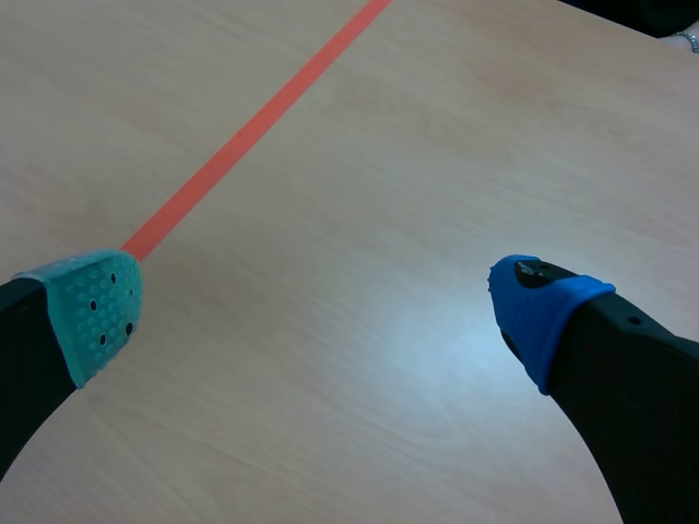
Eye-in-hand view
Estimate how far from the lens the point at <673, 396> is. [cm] That's 6.3 cm.
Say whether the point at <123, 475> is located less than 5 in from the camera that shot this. no
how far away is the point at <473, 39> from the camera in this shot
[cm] I'd say 47.2 cm.
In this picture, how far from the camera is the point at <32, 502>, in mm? I'd say 233 mm.
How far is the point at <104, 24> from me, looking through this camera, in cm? Somewhere near 42.0 cm.
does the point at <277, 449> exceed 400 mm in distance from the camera no
